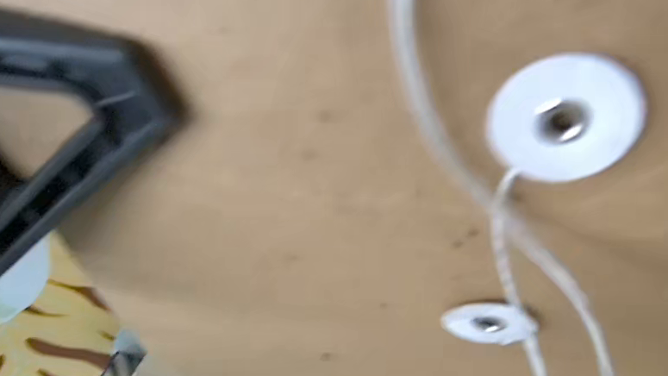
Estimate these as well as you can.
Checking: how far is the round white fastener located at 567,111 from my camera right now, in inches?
3.5 inches.
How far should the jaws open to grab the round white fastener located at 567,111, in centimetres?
2.3 centimetres.
